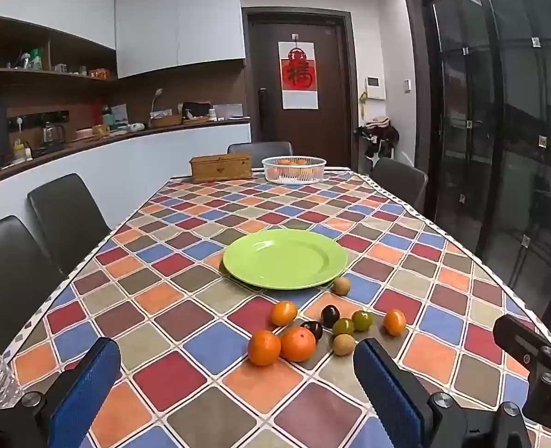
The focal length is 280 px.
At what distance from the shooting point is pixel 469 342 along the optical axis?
0.968ft

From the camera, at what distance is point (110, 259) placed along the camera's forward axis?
518mm

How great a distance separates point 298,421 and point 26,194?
1149 mm

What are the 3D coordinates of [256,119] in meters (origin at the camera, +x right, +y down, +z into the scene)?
(-0.141, -0.889, 2.295)

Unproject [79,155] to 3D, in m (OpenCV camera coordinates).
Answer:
(-0.964, -0.382, 1.157)

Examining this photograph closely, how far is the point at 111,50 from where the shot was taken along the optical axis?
1.60m

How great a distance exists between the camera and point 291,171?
103.5 centimetres

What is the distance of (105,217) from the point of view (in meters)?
1.40

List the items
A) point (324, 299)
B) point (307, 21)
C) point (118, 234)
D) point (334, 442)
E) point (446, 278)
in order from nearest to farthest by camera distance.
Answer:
point (334, 442), point (324, 299), point (446, 278), point (118, 234), point (307, 21)

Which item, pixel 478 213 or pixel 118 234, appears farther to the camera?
pixel 478 213

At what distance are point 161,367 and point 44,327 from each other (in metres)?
0.23

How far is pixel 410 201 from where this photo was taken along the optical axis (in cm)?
82.8

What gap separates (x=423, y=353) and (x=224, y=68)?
2.36 meters

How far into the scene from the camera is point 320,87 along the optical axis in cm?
238.3

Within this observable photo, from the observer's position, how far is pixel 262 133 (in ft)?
8.18

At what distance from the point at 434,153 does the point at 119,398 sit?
2213 millimetres

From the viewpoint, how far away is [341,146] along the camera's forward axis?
259.6 cm

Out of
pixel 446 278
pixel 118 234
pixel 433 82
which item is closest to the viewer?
pixel 446 278

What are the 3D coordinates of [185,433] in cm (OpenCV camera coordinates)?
(-7.7, 18.9, 19.6)

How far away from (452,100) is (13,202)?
2432 millimetres

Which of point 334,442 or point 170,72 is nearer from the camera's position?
point 334,442

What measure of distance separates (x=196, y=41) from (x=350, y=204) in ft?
5.77

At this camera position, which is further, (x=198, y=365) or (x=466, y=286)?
(x=466, y=286)
